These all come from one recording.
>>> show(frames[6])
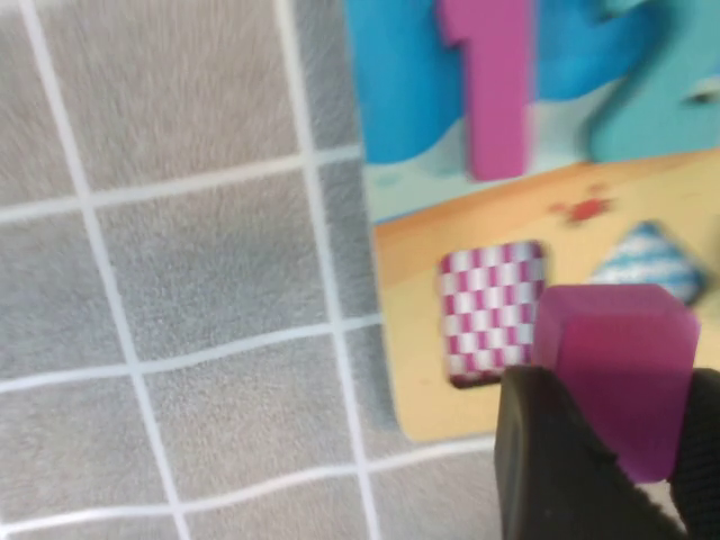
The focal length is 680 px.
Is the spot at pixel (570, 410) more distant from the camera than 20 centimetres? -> nope
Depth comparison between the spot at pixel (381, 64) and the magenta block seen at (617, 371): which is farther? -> spot at pixel (381, 64)
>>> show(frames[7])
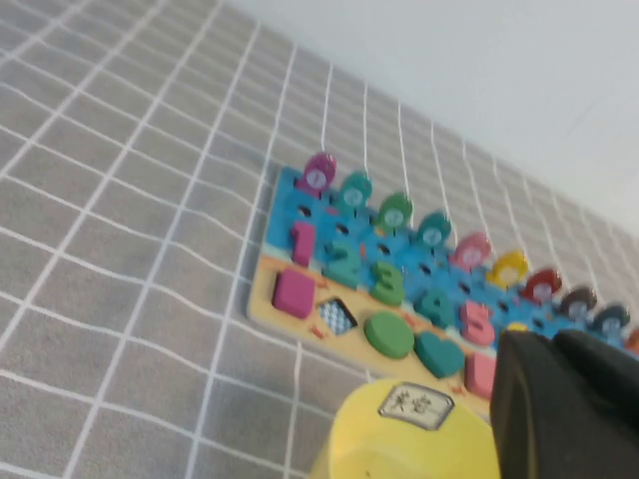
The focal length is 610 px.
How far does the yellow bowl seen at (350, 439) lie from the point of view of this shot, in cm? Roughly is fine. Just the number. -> 31
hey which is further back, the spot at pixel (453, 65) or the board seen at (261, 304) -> spot at pixel (453, 65)
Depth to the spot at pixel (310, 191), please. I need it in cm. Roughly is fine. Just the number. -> 47
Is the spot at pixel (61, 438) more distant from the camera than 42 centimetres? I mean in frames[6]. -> nope
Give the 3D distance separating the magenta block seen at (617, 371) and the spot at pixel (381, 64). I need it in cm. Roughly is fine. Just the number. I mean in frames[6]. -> 7
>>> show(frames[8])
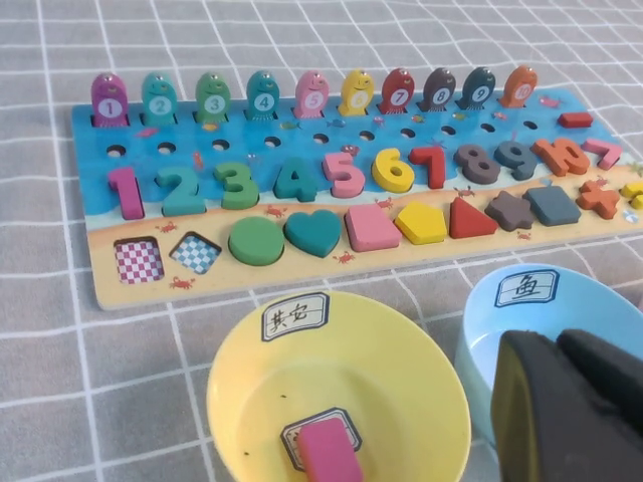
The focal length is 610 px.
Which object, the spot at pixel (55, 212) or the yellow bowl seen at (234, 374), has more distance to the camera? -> spot at pixel (55, 212)
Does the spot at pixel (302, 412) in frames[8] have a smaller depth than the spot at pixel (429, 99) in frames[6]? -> nope
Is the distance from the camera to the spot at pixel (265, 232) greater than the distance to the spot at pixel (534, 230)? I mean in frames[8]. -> nope
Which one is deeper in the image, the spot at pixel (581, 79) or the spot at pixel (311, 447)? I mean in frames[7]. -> spot at pixel (581, 79)
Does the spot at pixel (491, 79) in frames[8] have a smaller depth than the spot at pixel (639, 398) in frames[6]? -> nope
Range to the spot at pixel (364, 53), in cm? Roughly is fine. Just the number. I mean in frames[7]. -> 71
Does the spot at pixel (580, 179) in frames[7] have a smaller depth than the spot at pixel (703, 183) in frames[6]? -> nope
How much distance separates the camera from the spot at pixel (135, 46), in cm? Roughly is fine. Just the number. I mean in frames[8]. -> 50
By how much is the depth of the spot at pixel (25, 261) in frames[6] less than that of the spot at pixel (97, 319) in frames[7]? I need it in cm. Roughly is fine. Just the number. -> 14
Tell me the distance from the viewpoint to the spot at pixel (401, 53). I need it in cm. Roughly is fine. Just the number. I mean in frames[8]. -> 58
